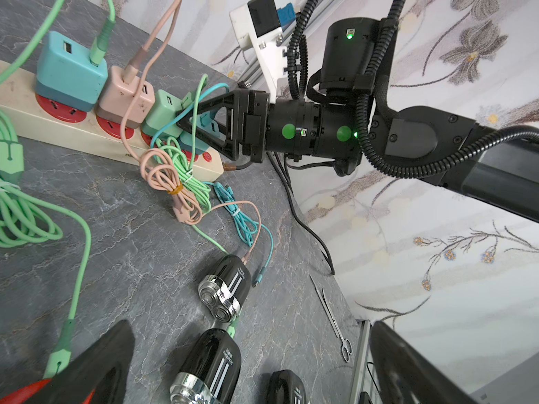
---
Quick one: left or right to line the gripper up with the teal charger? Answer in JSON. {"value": "left"}
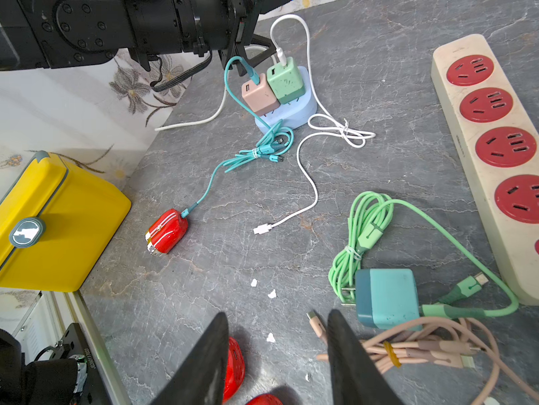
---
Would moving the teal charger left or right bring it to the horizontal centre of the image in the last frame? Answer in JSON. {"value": "left"}
